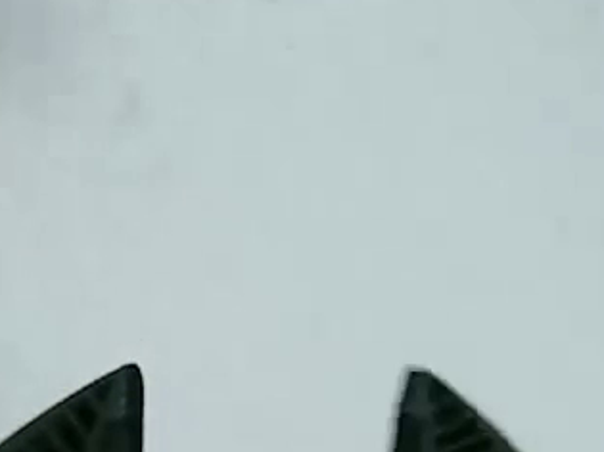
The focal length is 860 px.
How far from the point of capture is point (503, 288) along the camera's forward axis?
0.857ft

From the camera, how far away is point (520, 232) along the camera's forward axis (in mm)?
261

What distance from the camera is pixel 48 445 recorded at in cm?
10.8

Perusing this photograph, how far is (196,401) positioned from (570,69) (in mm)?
139

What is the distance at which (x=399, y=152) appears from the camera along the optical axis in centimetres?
23.1

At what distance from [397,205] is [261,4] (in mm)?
65

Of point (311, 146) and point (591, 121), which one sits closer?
point (311, 146)

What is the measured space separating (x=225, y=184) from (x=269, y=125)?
18mm

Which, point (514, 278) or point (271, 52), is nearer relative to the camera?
point (271, 52)

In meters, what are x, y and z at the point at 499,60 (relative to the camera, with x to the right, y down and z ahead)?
(0.052, -0.044, 0.242)

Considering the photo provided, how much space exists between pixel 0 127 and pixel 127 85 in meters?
0.03

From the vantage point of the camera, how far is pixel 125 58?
188 millimetres

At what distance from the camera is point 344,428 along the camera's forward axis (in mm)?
243

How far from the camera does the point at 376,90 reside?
223 mm

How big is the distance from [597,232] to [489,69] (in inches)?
2.75

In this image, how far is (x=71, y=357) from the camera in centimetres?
19.7

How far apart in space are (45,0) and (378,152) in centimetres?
9.1

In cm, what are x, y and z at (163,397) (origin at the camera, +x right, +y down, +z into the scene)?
(-3.5, 4.3, 21.3)

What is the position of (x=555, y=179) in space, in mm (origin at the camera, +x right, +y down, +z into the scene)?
(73, -13, 264)

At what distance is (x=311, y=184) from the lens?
0.22 meters
